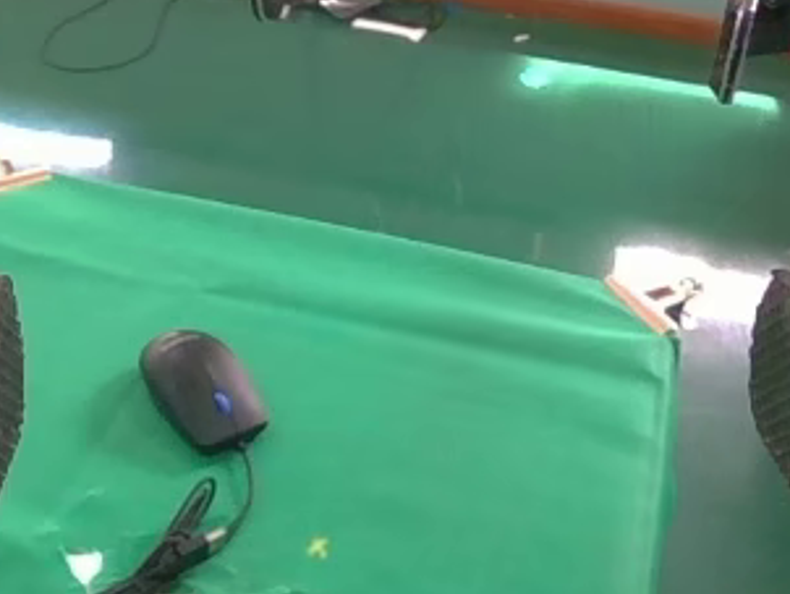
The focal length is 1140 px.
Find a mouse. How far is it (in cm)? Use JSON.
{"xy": [205, 391], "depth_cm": 72.1}
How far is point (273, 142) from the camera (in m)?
2.582
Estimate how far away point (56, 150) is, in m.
2.538
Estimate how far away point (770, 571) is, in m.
1.616
